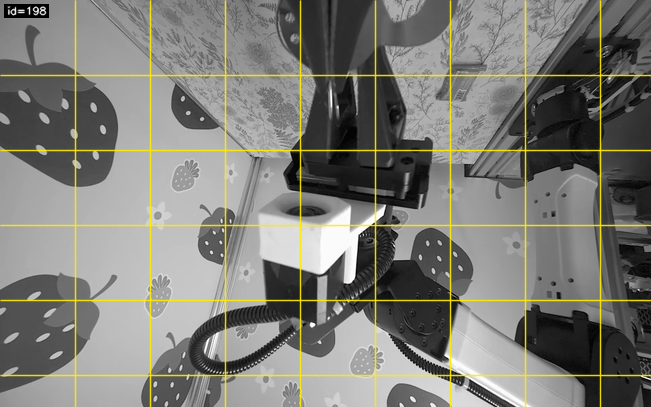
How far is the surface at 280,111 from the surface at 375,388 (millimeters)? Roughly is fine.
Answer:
727 millimetres
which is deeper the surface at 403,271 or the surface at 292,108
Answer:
The surface at 292,108
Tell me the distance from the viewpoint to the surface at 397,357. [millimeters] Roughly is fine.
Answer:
624 millimetres
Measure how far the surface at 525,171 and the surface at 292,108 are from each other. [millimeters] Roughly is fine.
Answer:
479 millimetres
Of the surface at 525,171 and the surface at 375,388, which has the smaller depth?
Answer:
The surface at 525,171
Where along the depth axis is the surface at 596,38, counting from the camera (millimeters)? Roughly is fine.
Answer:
309 millimetres
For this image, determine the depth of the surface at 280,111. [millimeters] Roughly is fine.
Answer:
564 millimetres
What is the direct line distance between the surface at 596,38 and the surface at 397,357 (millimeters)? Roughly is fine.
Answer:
699 millimetres
